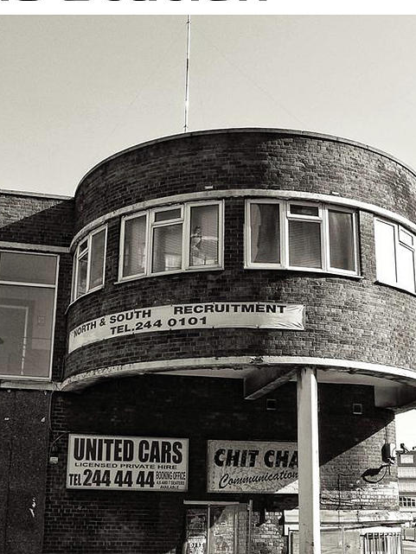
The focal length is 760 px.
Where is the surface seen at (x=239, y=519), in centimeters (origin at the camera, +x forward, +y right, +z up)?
(1486, 62, -482)

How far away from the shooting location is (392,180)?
14502mm

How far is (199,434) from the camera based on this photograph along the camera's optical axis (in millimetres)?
15177

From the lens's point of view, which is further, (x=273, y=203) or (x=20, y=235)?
(x=20, y=235)

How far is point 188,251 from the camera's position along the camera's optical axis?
1330 centimetres

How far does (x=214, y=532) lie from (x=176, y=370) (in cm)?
387

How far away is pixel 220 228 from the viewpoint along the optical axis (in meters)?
13.2

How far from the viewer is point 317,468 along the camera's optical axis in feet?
39.8

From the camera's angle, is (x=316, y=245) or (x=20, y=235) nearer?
(x=316, y=245)

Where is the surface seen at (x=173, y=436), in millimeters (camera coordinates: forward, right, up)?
(15098, -694, -3206)

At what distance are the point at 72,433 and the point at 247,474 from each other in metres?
3.60

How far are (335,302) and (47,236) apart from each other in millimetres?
6787

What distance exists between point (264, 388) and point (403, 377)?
8.39ft

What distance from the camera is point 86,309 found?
1460 cm

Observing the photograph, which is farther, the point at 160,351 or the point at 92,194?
the point at 92,194

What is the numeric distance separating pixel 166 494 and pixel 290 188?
6.44 meters

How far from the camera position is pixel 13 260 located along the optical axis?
643 inches

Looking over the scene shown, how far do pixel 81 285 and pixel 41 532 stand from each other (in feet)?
15.9

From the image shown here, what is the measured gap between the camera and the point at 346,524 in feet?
49.1

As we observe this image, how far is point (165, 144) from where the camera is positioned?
1407 cm

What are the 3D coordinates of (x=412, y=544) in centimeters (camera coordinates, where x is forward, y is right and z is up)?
(4471, 1231, -1609)
